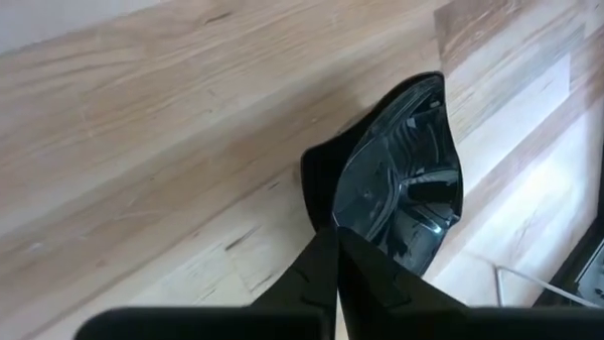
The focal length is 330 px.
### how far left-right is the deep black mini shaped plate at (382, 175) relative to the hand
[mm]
19 millimetres to the right to line up with the deep black mini shaped plate at (382, 175).

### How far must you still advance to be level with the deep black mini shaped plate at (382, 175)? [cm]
I'd say 2.6 centimetres.

